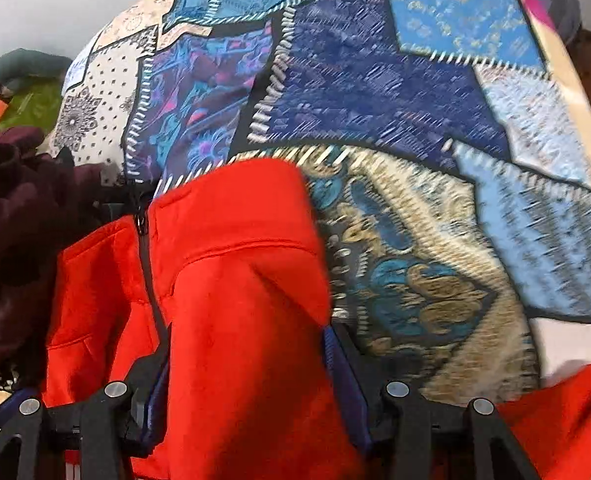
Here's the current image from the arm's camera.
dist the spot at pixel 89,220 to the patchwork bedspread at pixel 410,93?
About 11.4 inches.
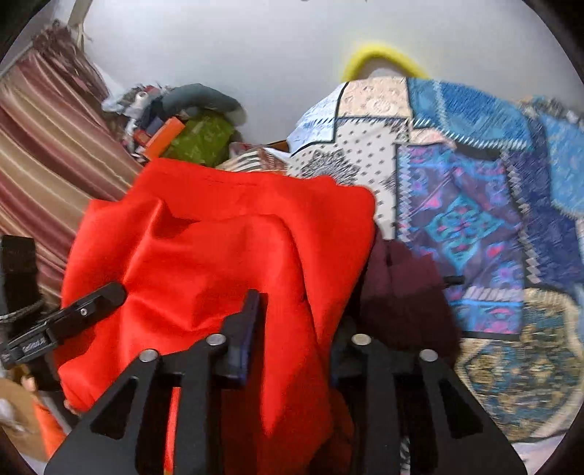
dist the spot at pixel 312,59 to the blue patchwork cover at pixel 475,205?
About 40.6 inches.
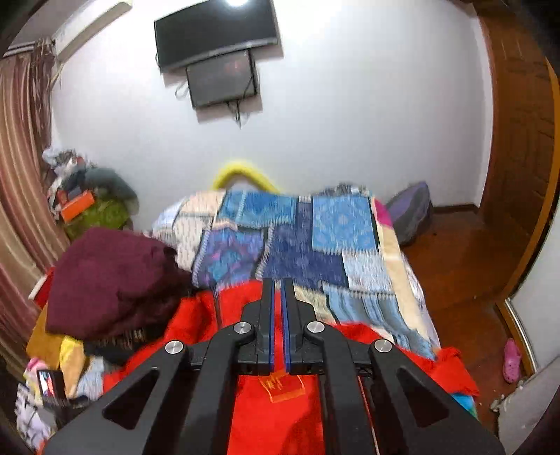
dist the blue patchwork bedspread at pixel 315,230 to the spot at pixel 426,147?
About 51.5 inches.
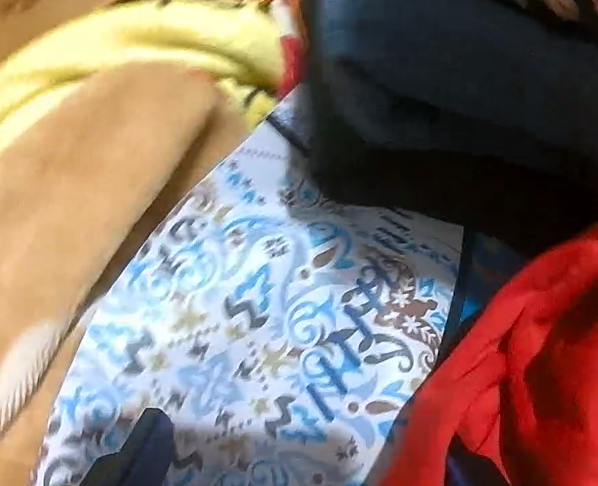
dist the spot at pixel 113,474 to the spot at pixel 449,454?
About 3.0 inches.
